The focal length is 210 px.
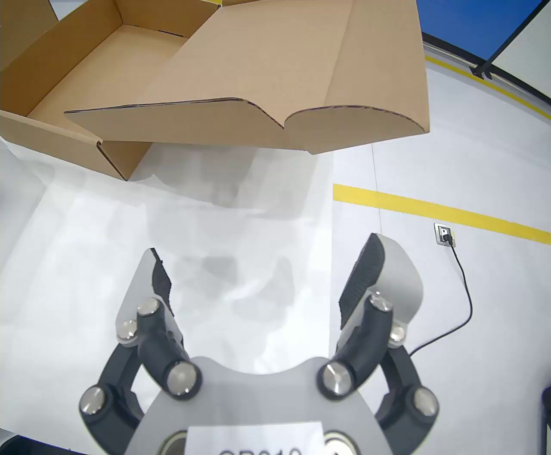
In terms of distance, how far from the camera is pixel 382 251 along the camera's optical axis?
8.7 centimetres

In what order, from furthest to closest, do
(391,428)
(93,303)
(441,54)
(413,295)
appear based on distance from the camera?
(441,54)
(93,303)
(413,295)
(391,428)

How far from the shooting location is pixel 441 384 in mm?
762

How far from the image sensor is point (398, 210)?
100.4 cm

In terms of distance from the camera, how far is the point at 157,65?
32.8 centimetres

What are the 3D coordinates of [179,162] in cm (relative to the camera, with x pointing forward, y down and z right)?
(27.9, -8.5, -12.0)

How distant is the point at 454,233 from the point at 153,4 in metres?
1.385

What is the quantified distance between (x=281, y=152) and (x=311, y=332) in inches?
9.55

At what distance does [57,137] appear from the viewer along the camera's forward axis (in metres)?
0.213

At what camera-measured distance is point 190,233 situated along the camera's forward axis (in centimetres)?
24.7

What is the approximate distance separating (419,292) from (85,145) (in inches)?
11.91

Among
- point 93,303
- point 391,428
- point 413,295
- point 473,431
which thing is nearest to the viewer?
point 391,428

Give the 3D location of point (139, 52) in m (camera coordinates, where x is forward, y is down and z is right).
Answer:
(0.334, -0.296, -0.219)

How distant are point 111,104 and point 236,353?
1.224 feet

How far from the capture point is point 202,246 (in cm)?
24.4

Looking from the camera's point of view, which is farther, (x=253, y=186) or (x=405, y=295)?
(x=253, y=186)

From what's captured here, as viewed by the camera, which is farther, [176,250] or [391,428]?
[176,250]

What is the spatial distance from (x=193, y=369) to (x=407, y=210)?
1196 millimetres

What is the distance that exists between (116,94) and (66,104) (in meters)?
0.070

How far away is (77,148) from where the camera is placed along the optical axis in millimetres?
220

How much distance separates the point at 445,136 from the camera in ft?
4.099

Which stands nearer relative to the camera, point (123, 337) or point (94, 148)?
point (123, 337)

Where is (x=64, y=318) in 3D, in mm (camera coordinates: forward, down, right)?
(201, 92, -204)
